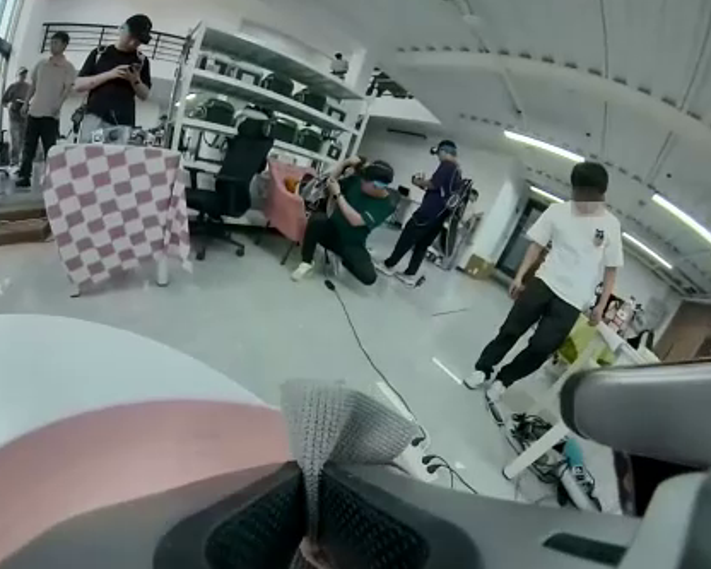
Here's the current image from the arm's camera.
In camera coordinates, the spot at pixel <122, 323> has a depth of 0.90 m.
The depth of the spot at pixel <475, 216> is 5.40 m.
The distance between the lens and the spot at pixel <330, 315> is 1.73 m.
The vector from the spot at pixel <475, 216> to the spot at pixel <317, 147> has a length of 3.92 m.
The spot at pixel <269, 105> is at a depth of 2.38 m.
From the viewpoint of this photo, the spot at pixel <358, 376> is 1.28 m away.
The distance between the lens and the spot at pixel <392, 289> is 2.69 m.
